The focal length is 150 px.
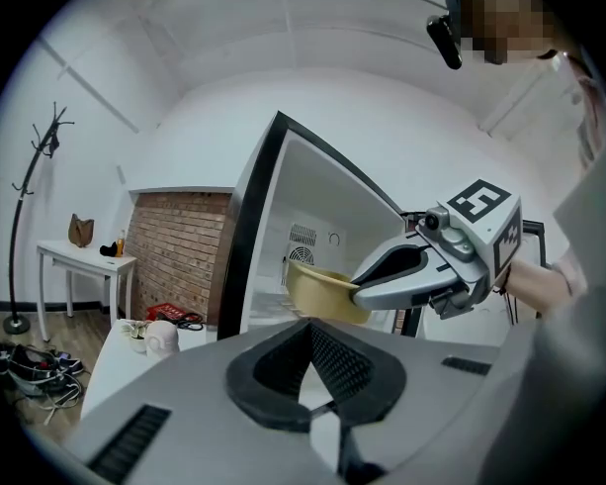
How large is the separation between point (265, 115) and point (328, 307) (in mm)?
1355

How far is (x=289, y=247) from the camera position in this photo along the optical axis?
39.4cm

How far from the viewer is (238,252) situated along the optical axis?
13.2 cm

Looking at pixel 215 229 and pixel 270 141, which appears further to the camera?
pixel 215 229

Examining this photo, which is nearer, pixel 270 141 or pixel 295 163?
pixel 270 141

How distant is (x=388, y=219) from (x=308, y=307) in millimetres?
323

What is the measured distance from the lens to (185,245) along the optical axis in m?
0.949

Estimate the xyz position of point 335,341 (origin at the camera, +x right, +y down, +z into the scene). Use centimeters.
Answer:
(1.9, 5.8, 7.6)

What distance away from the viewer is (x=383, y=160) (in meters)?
0.751

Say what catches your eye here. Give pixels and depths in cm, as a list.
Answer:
- container [319, 288]: 15.0 cm

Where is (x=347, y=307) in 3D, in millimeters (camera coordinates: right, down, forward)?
(48, 70, 150)

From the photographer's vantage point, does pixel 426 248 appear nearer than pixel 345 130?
Yes

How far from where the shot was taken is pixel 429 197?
2.219 feet

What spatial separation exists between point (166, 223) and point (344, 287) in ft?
4.964

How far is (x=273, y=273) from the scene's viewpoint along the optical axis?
1.218ft

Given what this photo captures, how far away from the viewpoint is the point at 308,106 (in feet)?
2.958

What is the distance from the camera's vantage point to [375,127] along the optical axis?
2.623 feet

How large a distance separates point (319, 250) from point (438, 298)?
13.94 inches
